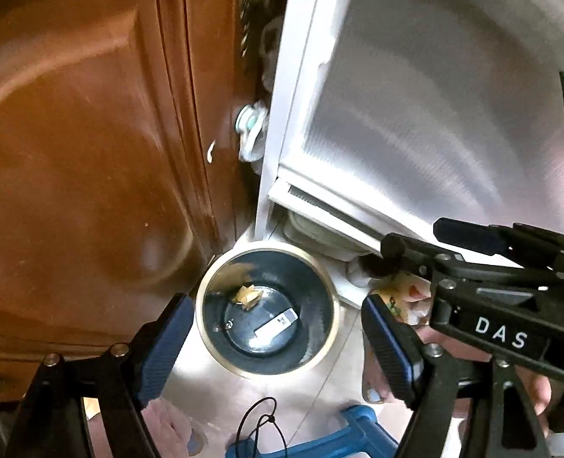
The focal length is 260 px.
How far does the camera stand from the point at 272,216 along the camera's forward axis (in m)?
0.441

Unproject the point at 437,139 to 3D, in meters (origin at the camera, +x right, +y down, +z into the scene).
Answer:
(0.121, -0.069, 0.169)

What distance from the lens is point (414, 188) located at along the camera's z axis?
21.7 centimetres

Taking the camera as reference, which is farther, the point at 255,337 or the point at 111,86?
the point at 255,337

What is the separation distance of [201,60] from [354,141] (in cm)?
14.4

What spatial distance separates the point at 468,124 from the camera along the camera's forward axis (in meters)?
0.142

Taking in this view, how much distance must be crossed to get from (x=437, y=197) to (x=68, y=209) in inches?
11.34

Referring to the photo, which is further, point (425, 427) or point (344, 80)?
point (344, 80)

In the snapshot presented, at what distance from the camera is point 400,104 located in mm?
165

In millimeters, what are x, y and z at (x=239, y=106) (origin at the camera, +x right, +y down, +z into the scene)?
(-44, -128, 251)

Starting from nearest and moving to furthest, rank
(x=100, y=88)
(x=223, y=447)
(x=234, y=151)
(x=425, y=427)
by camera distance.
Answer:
(x=425, y=427) < (x=100, y=88) < (x=234, y=151) < (x=223, y=447)

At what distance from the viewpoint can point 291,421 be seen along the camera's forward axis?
1.543 feet

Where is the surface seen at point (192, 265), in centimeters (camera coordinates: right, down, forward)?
(-14.6, 6.0, 41.2)

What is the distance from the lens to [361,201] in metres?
0.247

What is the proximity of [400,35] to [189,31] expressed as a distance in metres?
0.135

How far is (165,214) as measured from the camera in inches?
9.70

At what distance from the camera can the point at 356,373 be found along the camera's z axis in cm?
53.2

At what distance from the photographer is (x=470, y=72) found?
112mm

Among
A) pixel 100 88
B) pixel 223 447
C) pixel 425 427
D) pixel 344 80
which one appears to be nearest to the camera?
pixel 425 427

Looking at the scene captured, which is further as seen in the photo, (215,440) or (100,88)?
(215,440)

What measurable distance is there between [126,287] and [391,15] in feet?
1.089

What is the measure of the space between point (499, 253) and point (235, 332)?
0.517m

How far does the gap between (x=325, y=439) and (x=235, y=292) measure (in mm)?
365
